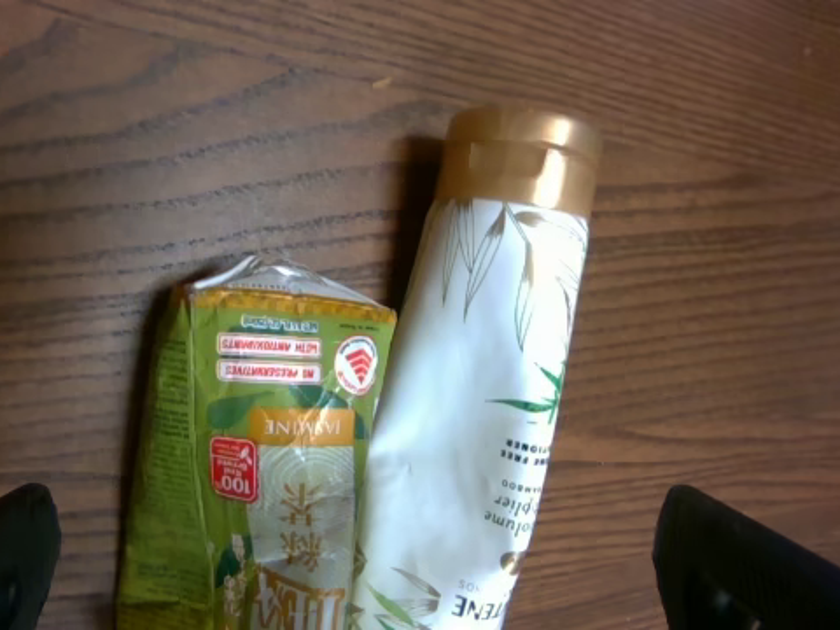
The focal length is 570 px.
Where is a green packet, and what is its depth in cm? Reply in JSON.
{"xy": [272, 338], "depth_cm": 13.1}
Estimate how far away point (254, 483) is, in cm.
13.1
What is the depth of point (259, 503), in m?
0.132
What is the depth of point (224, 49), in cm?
16.8
